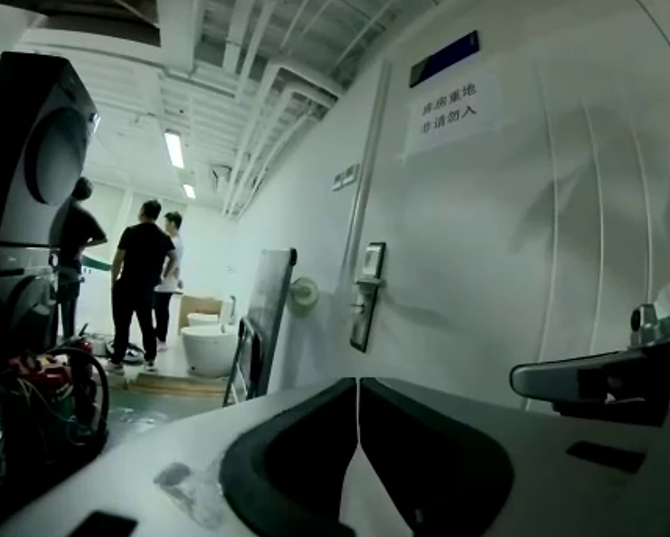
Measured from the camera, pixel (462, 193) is 0.48 metres away.
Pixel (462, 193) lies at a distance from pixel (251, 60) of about 1.63 metres.
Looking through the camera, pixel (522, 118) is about 0.37 metres away.
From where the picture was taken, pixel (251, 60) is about 1.21 metres away.
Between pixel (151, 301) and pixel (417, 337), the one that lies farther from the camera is pixel (151, 301).
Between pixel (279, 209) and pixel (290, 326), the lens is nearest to pixel (290, 326).
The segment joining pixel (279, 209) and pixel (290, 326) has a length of 1.21 metres.
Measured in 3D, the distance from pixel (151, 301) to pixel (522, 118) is 2.95 metres.
